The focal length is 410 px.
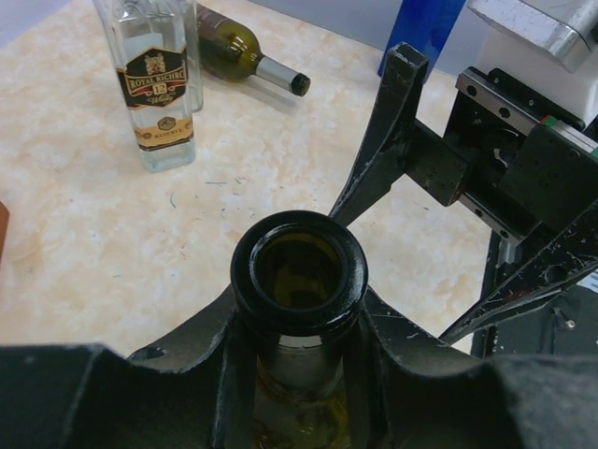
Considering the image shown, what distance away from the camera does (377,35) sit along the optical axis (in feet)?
2.250

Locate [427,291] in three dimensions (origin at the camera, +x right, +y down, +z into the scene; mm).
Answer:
(142, 74, 446)

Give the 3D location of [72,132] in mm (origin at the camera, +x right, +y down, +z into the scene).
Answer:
(-279, -113, 494)

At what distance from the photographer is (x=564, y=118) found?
17.6 cm

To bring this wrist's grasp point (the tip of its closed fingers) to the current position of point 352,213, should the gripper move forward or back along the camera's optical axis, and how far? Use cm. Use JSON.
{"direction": "forward", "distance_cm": 11.5}

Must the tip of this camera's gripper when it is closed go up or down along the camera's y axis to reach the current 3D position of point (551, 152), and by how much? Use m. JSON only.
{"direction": "up", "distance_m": 0.052}

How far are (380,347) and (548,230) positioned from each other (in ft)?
0.635

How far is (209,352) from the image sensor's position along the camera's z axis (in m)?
0.074

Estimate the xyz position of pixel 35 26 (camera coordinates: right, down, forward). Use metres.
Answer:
(-0.388, -0.290, 0.588)

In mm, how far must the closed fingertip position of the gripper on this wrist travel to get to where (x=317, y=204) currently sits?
341

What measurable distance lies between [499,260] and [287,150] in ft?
0.968

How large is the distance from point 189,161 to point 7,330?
25.2 centimetres

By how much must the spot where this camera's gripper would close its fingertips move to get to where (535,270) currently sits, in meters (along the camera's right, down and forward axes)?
(0.110, 0.002, 0.038)

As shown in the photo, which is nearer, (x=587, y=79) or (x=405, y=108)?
(x=587, y=79)

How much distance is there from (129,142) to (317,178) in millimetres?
237

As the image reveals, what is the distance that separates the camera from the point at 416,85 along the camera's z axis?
0.687ft

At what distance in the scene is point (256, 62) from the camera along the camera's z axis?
542 mm

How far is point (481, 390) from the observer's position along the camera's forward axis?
0.036 metres

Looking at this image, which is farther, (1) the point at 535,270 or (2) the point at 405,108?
(2) the point at 405,108

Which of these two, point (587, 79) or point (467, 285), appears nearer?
point (587, 79)

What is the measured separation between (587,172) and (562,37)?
6.4 centimetres

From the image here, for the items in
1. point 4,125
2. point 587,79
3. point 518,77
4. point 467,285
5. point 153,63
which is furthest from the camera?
point 4,125

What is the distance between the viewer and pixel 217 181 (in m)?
0.485

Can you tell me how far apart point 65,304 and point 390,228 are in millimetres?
354

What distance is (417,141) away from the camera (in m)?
0.250

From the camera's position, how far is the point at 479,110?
21.7cm

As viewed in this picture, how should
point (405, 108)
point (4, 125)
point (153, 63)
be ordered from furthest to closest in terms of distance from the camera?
point (4, 125) → point (153, 63) → point (405, 108)
